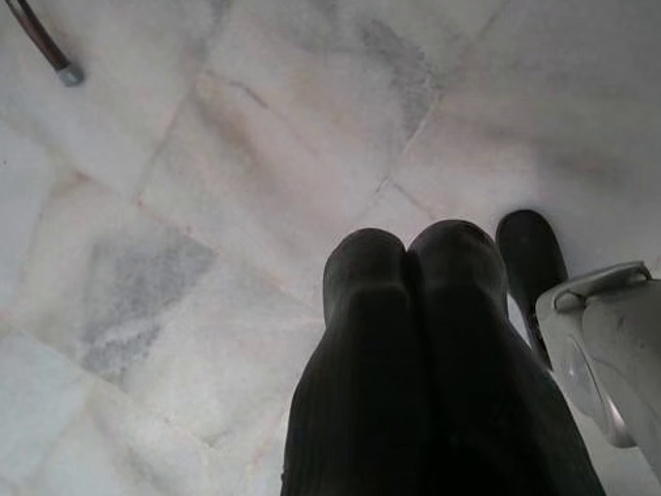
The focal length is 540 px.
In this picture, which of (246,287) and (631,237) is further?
(246,287)

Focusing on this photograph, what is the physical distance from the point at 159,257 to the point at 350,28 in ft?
1.18

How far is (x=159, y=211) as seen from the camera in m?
0.67

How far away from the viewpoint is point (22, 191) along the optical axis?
0.71 meters

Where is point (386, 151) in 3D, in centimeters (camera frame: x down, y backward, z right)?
(-10.9, -59.7, 6.4)

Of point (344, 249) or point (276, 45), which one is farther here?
point (276, 45)

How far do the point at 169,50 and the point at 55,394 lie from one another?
0.47 meters

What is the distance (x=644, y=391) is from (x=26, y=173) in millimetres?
732

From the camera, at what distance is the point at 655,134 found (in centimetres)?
53.1

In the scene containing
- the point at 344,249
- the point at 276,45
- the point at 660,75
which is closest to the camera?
the point at 344,249

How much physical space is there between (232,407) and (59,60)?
46.1cm

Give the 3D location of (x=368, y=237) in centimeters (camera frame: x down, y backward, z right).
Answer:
(-0.2, -9.4, 0.7)

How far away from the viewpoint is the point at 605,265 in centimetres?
56.1

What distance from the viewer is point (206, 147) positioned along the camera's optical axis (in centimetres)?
64.5

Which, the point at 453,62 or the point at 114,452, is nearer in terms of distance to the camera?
the point at 453,62

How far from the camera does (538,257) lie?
0.54m

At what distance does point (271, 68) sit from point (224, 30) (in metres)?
0.07

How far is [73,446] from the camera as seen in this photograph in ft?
2.44

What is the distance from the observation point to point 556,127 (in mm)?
551

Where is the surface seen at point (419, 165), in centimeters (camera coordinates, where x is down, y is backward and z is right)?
(-9.2, -59.1, 10.0)

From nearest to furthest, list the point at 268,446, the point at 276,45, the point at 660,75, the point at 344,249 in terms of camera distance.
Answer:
the point at 344,249
the point at 660,75
the point at 276,45
the point at 268,446

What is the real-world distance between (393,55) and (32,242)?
51.7 centimetres

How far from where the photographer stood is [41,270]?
2.364 ft
